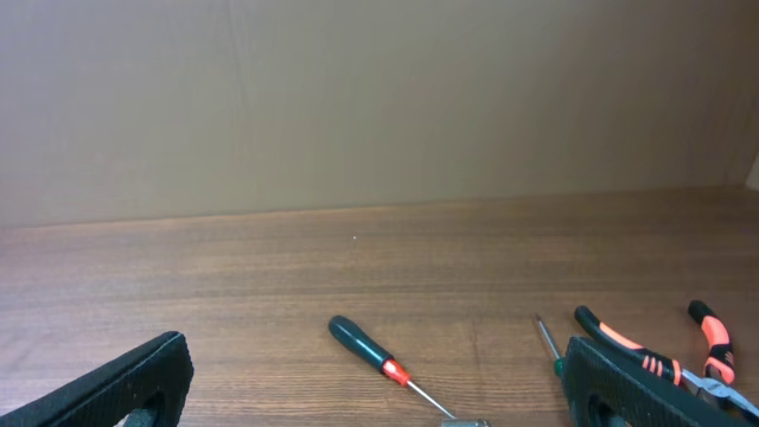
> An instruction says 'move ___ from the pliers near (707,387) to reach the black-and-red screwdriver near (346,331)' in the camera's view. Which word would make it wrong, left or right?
right
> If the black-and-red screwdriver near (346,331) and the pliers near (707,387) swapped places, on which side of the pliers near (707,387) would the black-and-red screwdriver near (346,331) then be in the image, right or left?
right
